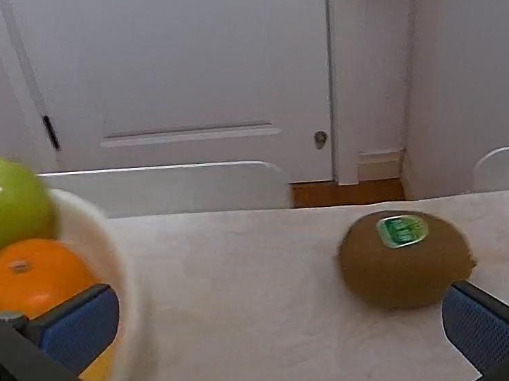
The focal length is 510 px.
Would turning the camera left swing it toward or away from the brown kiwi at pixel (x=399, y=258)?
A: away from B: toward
A: away from
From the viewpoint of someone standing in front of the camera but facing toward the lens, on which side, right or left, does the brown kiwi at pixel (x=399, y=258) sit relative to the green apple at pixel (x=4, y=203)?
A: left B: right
A: left
